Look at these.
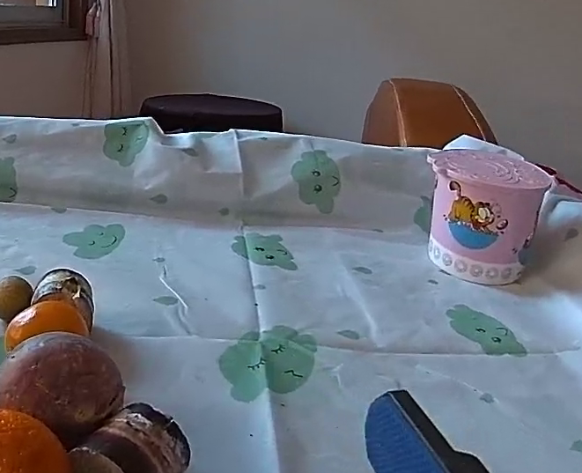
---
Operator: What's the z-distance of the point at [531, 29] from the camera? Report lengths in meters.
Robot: 2.3 m
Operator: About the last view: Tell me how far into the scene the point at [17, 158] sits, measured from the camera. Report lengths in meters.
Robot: 0.4 m
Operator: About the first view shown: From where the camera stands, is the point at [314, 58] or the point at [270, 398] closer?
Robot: the point at [270, 398]
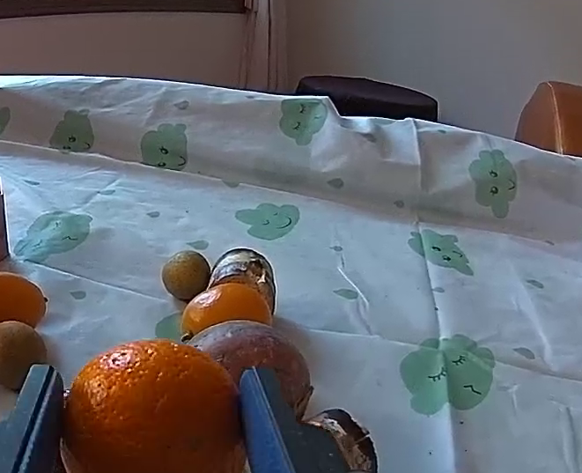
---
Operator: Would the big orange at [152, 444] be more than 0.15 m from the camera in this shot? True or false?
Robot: false
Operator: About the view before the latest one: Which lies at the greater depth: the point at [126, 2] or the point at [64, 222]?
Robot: the point at [126, 2]
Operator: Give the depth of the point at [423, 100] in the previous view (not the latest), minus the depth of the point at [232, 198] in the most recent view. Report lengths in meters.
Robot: 1.0 m
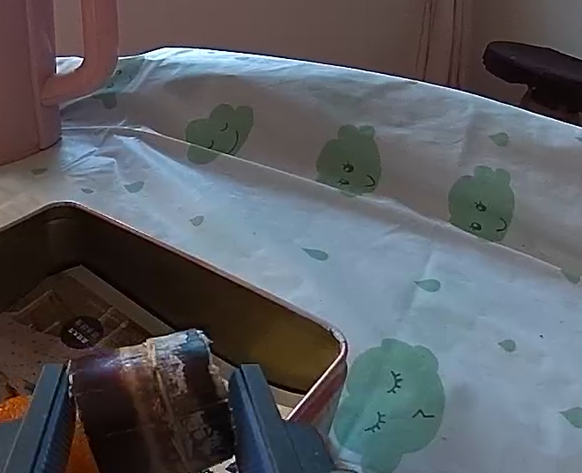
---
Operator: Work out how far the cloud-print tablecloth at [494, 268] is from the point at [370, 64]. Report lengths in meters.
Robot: 1.9 m
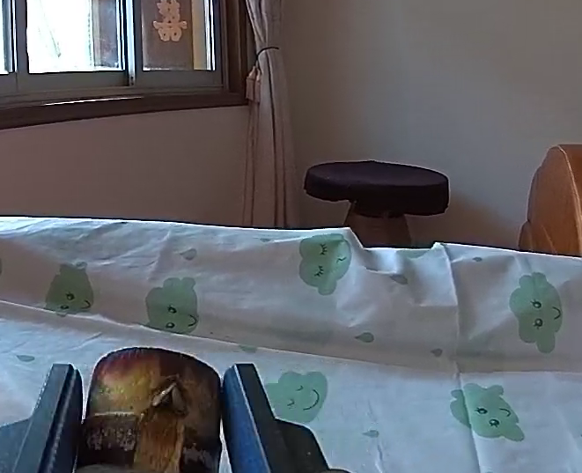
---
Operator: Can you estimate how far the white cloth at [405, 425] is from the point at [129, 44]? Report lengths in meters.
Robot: 1.8 m
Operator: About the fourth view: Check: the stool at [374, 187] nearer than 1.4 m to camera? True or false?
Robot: false
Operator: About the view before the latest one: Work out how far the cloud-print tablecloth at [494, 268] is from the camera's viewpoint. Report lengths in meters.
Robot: 0.3 m
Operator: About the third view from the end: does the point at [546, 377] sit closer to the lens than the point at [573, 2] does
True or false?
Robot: true
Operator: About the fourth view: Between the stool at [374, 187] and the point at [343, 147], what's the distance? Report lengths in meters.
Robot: 0.6 m
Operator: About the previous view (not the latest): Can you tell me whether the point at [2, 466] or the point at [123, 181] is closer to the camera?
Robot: the point at [2, 466]
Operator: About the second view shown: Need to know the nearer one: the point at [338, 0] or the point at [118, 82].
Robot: the point at [118, 82]
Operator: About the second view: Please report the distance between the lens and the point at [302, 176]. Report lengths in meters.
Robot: 0.4 m
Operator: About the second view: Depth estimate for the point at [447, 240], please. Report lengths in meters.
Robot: 0.4 m
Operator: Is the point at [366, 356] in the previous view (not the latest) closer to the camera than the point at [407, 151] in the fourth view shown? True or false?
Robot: true
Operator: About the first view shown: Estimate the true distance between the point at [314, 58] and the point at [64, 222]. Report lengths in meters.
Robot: 2.2 m
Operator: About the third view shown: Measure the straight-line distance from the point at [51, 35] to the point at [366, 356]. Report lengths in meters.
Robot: 0.3 m
